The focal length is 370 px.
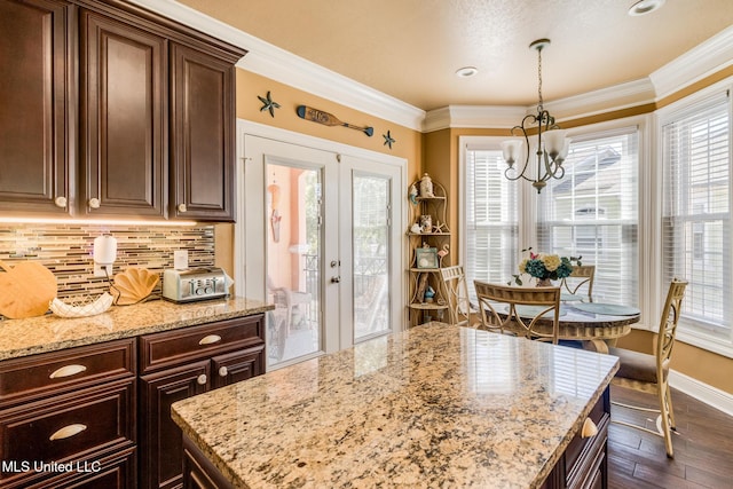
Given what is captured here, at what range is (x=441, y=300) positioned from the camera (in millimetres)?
4207

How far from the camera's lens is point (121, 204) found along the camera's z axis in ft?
6.24

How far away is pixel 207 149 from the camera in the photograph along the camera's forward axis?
223cm

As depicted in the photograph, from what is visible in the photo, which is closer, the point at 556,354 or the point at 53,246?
the point at 556,354

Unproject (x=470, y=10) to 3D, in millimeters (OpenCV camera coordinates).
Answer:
(646, -1455, 2307)

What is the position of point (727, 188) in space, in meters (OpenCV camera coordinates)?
(2.73, -0.42, 2.80)

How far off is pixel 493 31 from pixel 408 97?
53.8 inches

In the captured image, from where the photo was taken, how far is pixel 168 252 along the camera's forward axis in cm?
236

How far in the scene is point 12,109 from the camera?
159cm

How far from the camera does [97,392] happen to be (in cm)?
152

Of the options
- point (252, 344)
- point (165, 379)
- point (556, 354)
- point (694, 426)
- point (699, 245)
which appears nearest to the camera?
point (556, 354)

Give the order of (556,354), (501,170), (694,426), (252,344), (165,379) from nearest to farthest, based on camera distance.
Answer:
1. (556,354)
2. (165,379)
3. (252,344)
4. (694,426)
5. (501,170)

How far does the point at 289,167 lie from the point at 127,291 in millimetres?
1461

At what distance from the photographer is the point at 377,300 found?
385 cm

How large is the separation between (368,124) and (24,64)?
8.66 feet

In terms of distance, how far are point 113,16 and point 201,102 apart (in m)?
0.54

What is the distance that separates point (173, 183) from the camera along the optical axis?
2092 millimetres

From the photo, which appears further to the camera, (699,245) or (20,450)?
(699,245)

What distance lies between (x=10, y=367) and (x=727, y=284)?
14.0ft

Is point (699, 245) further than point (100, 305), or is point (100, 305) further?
point (699, 245)

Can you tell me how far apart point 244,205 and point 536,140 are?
10.5 ft

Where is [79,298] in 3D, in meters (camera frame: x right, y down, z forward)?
(-1.56, 0.29, 2.01)

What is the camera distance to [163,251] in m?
2.34
